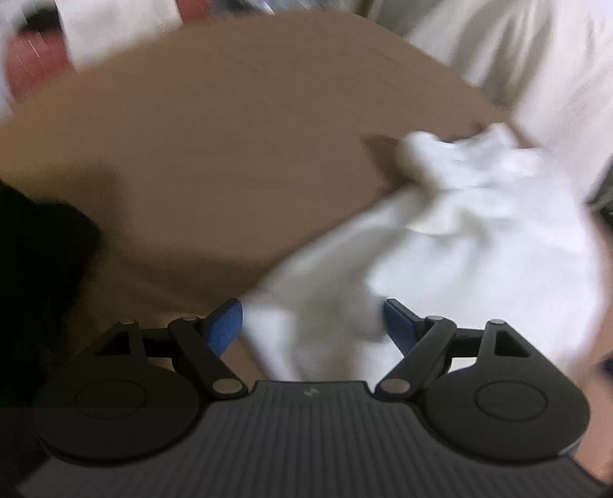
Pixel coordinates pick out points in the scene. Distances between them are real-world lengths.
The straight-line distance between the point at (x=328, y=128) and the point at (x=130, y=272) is 20.5 cm.
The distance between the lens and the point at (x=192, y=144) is 20.0 cm.
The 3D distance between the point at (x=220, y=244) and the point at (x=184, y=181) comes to 5.6 cm.
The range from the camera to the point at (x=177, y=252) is 16.2 cm.
